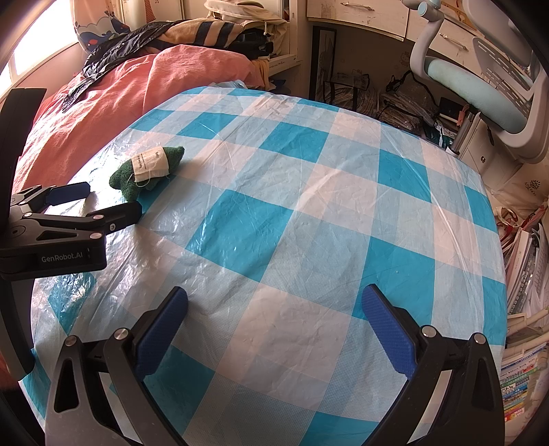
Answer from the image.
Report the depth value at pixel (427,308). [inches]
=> About 3.9 in
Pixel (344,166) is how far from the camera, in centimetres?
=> About 17.0 cm
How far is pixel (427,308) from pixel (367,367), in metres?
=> About 0.054 m
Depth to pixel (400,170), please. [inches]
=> About 6.7 in
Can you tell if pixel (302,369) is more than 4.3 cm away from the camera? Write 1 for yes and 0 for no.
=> 1
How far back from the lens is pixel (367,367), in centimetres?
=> About 8.6 cm
